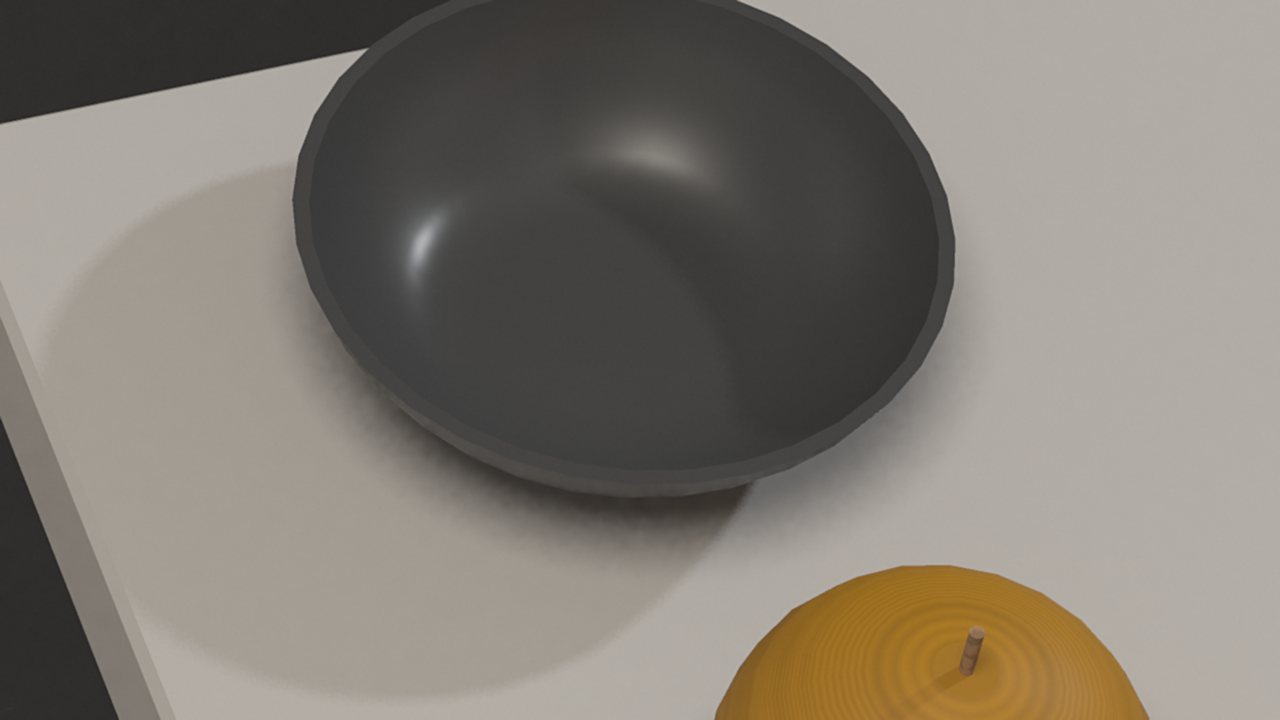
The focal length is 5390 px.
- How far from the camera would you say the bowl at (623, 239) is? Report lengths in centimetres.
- about 99.1cm
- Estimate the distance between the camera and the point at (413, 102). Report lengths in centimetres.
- about 98.4cm
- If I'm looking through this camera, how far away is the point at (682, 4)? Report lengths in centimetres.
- about 99.4cm
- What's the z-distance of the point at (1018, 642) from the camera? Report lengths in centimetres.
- about 86.3cm
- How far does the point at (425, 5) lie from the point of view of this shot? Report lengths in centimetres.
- about 120.0cm
